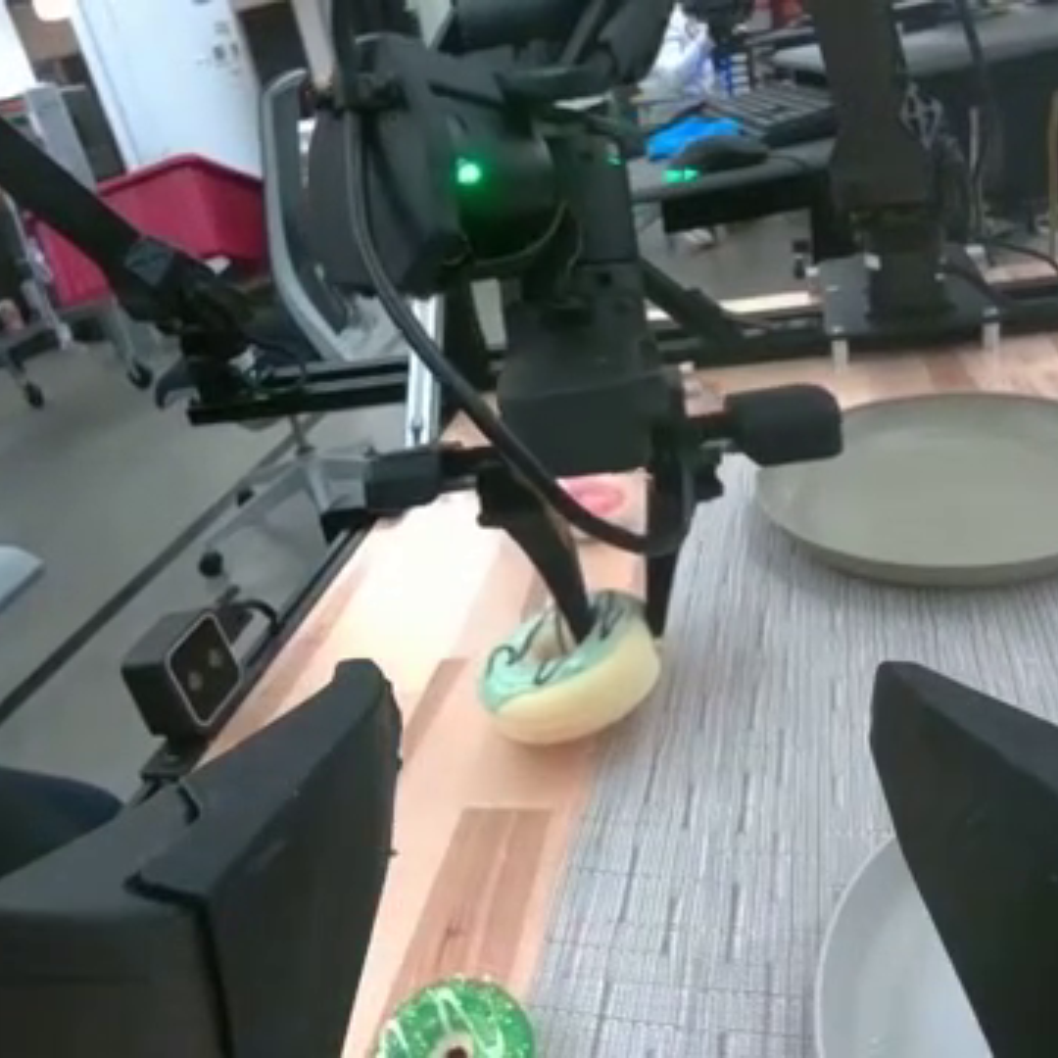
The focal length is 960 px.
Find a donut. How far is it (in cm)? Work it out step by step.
Location: (559, 686)
Edges: (484, 700), (654, 643)
Size in the image = √((654 - 484)² + (700 - 643)²) = 179 px
Actual size ≈ 7.6 cm
Depth = focal length × actual size / size in the image = 960 × 7.6 / 179 = 40.8 cm
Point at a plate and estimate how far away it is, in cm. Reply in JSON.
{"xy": [985, 486], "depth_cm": 50.9}
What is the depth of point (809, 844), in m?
0.332
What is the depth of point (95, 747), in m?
1.905
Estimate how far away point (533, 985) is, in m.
0.305
